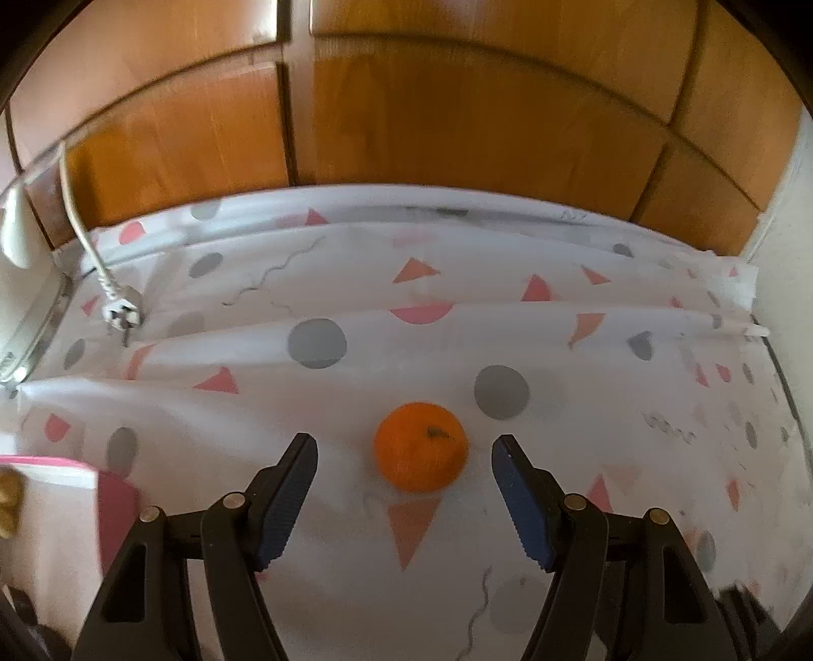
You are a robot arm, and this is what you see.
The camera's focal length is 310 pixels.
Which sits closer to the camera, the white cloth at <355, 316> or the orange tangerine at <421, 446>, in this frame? The orange tangerine sits closer.
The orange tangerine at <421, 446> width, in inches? That'd be about 1.5 inches.
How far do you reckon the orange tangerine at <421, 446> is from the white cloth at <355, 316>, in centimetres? Around 7.6 centimetres, point to point.
